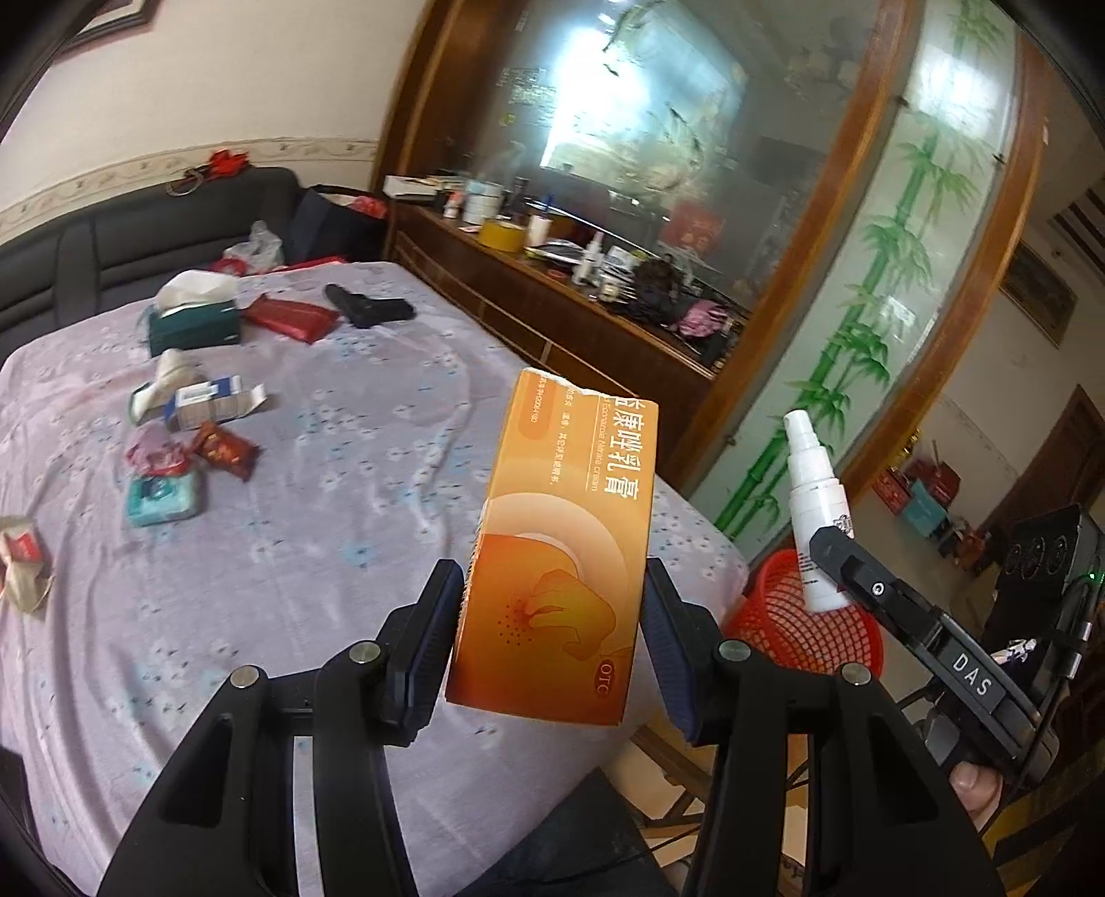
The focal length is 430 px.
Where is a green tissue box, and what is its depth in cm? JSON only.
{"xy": [195, 325], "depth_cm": 38.9}
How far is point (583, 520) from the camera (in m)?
0.11
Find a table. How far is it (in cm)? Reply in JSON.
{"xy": [387, 525], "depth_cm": 34.7}
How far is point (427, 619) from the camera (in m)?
0.08
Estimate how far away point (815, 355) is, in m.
0.62
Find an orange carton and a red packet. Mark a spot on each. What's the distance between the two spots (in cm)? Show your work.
Orange carton: pixel (560, 553), depth ≈ 10.2 cm
Red packet: pixel (292, 318), depth ≈ 51.6 cm
Offset across the image ≈ 44.5 cm
Depth offset = 51.6 − 10.2 = 41.4 cm
Distance = √(offset across the image² + depth offset²) = √(44.5² + 41.4²) = 60.8 cm
